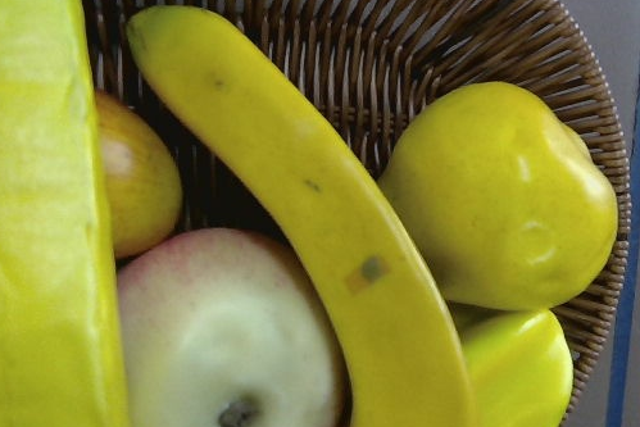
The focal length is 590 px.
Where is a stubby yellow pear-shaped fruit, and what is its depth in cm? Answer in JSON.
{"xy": [500, 195], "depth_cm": 17.2}
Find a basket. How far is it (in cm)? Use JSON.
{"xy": [384, 5], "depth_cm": 20.9}
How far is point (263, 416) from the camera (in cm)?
15.3
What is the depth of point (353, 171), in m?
0.149
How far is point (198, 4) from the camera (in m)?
0.192
